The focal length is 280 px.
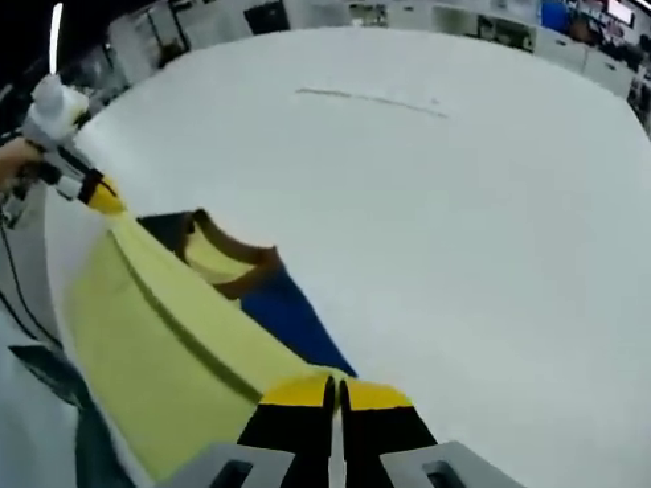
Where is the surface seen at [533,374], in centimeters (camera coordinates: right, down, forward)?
(14.7, 9.2, 14.2)

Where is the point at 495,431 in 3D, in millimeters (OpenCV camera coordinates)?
(110, 123, 128)

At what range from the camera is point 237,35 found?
2.474 metres

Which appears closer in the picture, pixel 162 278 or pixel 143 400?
pixel 143 400

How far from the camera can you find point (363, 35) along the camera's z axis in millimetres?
717

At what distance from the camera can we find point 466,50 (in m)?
0.534

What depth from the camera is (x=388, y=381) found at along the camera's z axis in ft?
0.549

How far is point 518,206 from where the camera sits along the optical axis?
0.749ft

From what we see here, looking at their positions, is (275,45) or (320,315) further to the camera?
(275,45)

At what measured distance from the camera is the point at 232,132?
416 millimetres

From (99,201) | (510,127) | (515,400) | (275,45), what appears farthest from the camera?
(275,45)

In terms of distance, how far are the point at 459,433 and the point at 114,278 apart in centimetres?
37.3

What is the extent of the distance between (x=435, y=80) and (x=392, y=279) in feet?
1.361

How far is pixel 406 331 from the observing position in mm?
186

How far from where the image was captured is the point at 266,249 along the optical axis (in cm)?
24.6

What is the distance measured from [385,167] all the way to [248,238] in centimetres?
16.2

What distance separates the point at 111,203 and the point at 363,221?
30.9 cm

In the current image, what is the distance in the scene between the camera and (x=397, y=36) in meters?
0.664

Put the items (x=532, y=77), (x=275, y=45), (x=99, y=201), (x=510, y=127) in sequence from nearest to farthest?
(x=99, y=201)
(x=510, y=127)
(x=532, y=77)
(x=275, y=45)

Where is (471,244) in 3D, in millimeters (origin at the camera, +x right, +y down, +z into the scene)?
(124, -1, 216)

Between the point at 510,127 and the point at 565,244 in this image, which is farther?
the point at 510,127

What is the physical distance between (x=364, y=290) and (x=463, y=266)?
0.273 feet

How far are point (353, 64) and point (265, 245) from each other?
19.39 inches
